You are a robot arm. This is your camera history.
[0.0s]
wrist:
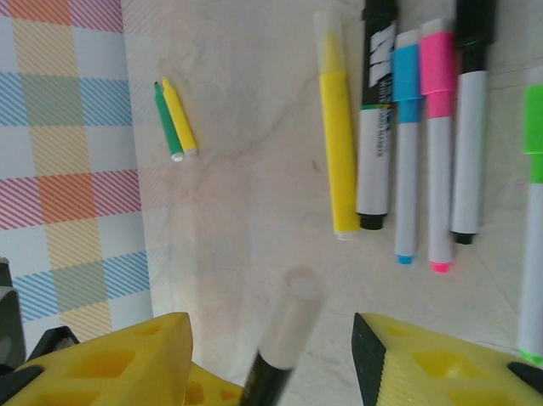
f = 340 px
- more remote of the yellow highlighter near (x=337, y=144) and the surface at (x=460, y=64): the yellow highlighter near (x=337, y=144)
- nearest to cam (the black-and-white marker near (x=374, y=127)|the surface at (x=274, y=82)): the black-and-white marker near (x=374, y=127)
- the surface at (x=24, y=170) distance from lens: 22.4in
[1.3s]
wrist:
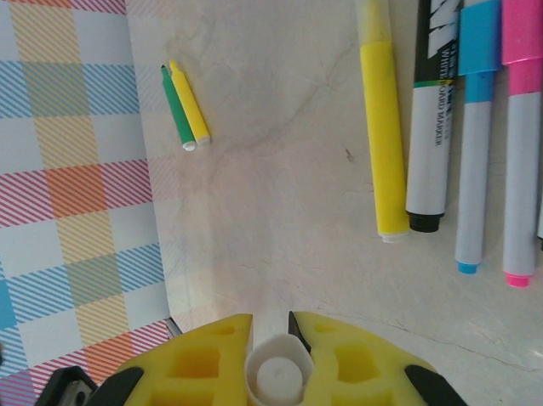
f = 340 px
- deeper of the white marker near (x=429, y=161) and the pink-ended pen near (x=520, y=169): the white marker
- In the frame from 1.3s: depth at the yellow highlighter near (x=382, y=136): 6.5in
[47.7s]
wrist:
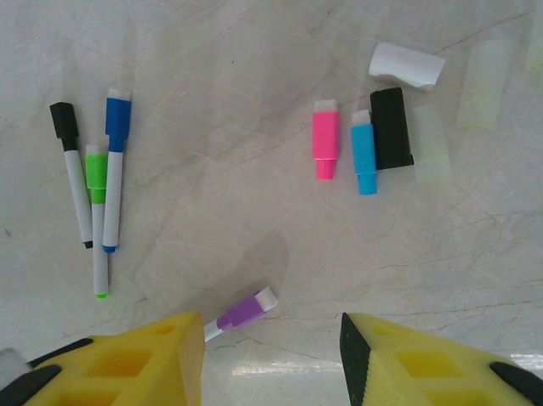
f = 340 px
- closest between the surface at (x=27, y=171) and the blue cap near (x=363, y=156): the blue cap near (x=363, y=156)
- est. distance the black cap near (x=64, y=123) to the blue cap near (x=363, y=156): 8.3in
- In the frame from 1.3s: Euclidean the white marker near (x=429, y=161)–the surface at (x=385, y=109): 1.4in
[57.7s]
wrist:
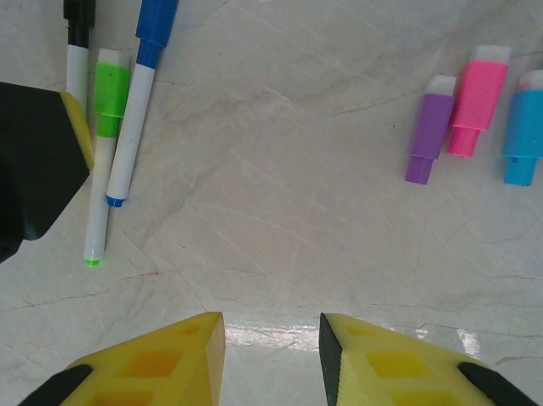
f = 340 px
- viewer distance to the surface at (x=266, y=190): 6.3in
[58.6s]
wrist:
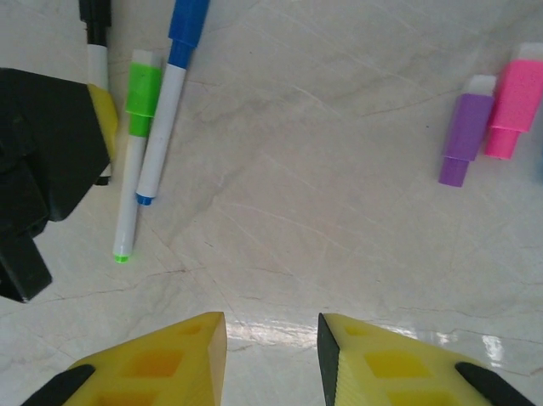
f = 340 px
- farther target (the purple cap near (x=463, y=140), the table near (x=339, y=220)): the table
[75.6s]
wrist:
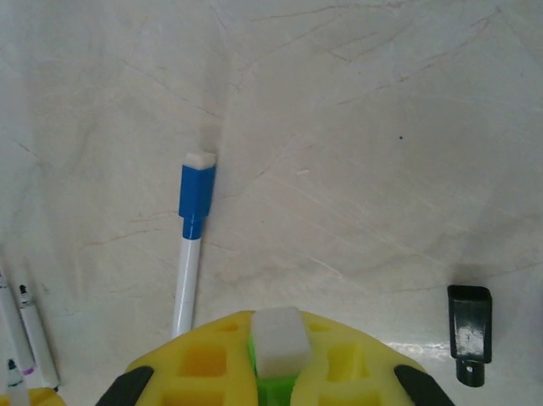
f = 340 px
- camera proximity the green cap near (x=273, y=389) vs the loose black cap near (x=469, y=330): the green cap
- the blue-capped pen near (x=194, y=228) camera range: 6.1in
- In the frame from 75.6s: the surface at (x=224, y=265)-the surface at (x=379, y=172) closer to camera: the surface at (x=379, y=172)
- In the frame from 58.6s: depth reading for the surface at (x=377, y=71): 5.6in
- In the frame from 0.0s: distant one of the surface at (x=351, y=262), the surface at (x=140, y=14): the surface at (x=140, y=14)
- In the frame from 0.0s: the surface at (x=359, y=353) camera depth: 3.4in
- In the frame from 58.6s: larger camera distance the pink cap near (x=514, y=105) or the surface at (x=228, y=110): the surface at (x=228, y=110)
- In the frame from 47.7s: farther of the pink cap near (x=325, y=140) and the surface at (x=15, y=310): the surface at (x=15, y=310)
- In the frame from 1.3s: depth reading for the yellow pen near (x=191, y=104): 14.3in
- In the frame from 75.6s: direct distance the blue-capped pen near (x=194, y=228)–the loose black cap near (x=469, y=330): 4.5in
